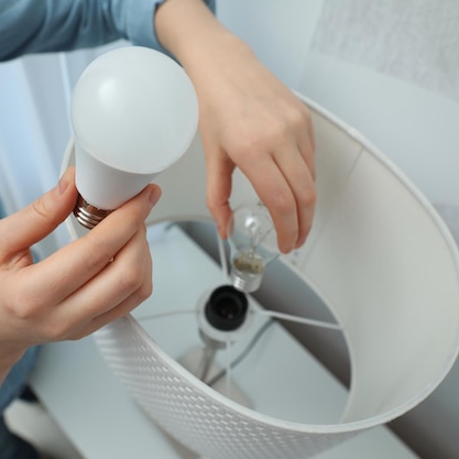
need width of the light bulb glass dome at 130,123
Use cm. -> 5.8
